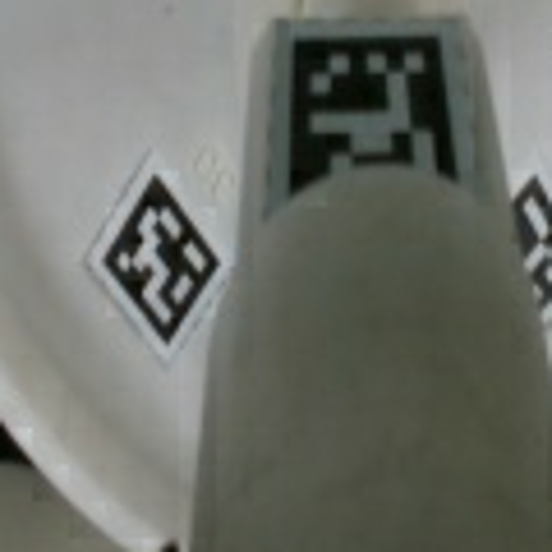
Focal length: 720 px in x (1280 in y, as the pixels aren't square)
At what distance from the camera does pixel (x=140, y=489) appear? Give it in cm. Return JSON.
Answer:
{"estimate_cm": 18.6}
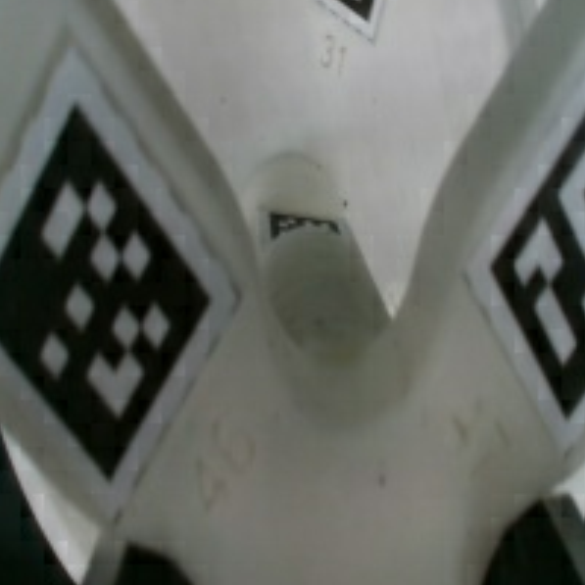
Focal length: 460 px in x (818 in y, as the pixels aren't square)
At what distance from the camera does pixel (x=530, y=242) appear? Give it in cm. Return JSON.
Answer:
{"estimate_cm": 5.9}
